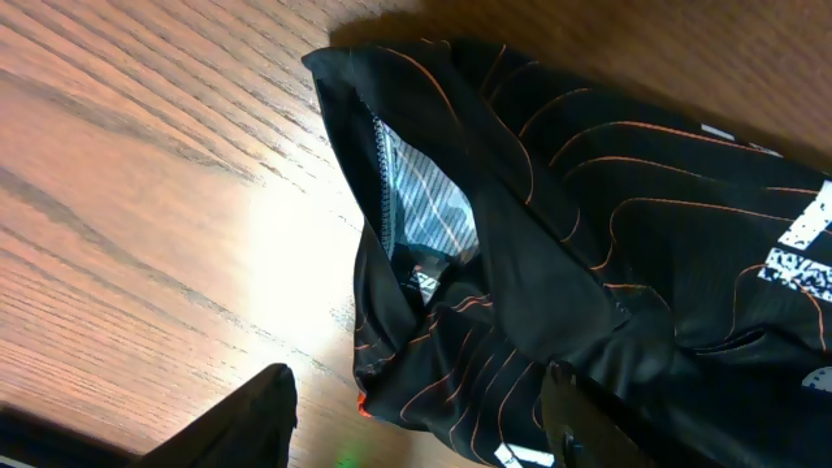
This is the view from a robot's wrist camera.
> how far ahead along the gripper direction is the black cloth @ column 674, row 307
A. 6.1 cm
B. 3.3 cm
A.
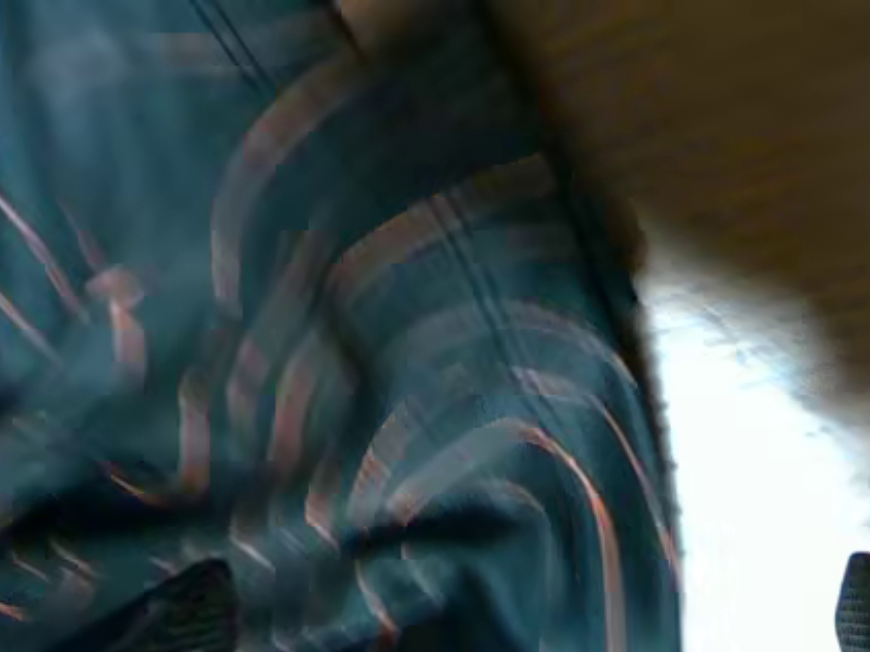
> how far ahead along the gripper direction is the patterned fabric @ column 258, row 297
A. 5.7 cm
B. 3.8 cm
A.
